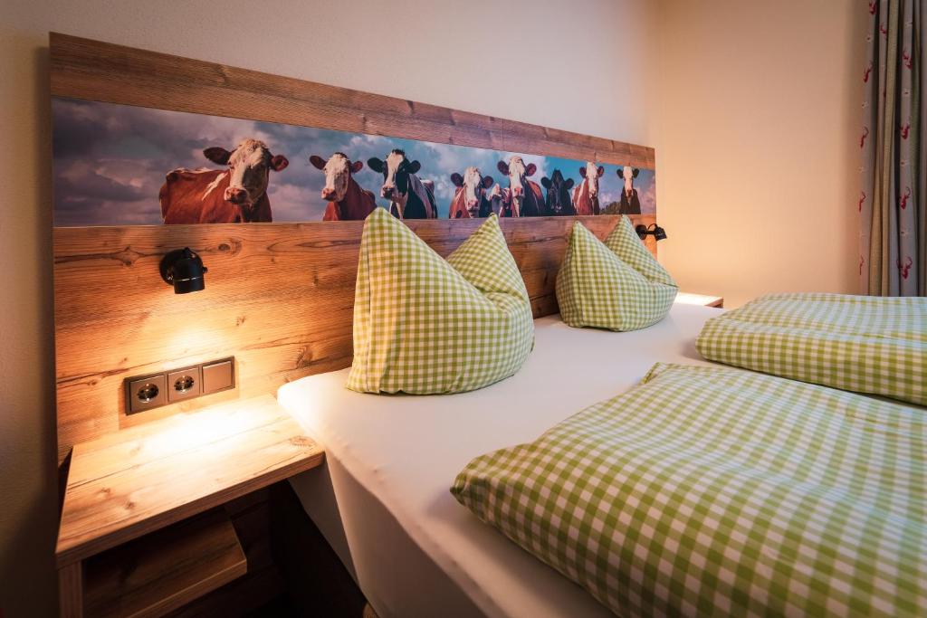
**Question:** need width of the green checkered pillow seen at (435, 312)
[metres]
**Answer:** 0.54 m

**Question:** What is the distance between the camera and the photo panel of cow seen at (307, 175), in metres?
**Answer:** 1.71 m

